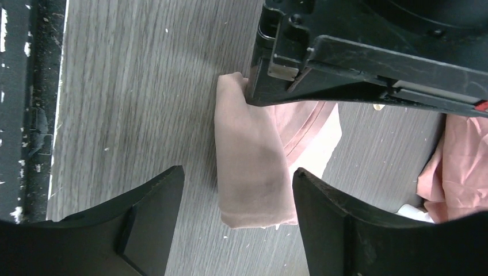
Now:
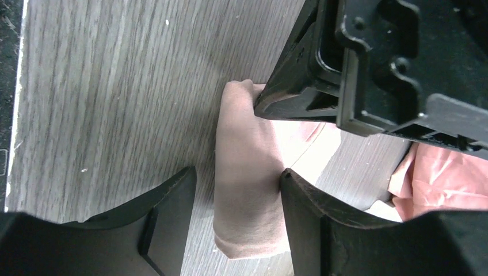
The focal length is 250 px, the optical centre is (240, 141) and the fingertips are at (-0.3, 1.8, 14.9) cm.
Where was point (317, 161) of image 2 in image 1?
[321, 152]
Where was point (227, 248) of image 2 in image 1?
[229, 219]
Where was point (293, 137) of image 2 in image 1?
[289, 125]
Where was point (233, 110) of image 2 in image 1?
[227, 100]
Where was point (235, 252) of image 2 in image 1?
[236, 221]
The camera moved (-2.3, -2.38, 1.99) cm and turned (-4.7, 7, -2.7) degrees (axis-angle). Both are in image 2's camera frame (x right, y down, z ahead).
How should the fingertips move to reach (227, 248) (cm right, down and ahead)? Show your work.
In image 1: (229, 219)
Lens distortion: small
With the camera's turn undone = (229, 219) rotated by (4.7, -7, 2.7) degrees = (195, 197)
Disparity in y = 197 - 248 = -51 px
Pixels from centre = 197 - 141 = 56 px
Depth = (focal length * move down - pixels from centre * move ahead) / disparity = (250 * (-2.38) - 56 * 1.99) / (-51) = (-595 - 111.44) / (-51) = -706.44 / (-51) = 13.9 cm
Right of the camera = (x - centre x) * depth / focal length = (227 - 240) * 13.9 / 250 = -0.7 cm
Down from the camera = (y - centre y) * depth / focal length = (248 - 141) * 13.9 / 250 = 5.9 cm
From the fingertips = (right, down, depth) - fingertips = (-0.7, 5.9, 13.9) - (-0.3, 1.8, 14.9) = (-0.4, 4.1, -1.0) cm
Between the fingers? maybe
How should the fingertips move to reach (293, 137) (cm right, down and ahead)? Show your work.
In image 1: (289, 125)
Lens distortion: small
With the camera's turn undone = (289, 125) rotated by (4.7, -7, 2.7) degrees = (259, 106)
Disparity in x = 259 - 293 = -34 px
Pixels from centre = 259 - 240 = 19 px
Depth = (focal length * move right - pixels from centre * move ahead) / disparity = (250 * (-2.3) - 19 * 1.99) / (-34) = (-575 - 37.81) / (-34) = -612.81 / (-34) = 18.0 cm
Right of the camera = (x - centre x) * depth / focal length = (293 - 240) * 18.0 / 250 = 3.8 cm
Down from the camera = (y - centre y) * depth / focal length = (137 - 141) * 18.0 / 250 = -0.3 cm
From the fingertips = (right, down, depth) - fingertips = (3.8, -0.3, 18.0) - (-0.3, 1.8, 14.9) = (4.1, -2.1, 3.1) cm
Between the fingers? no
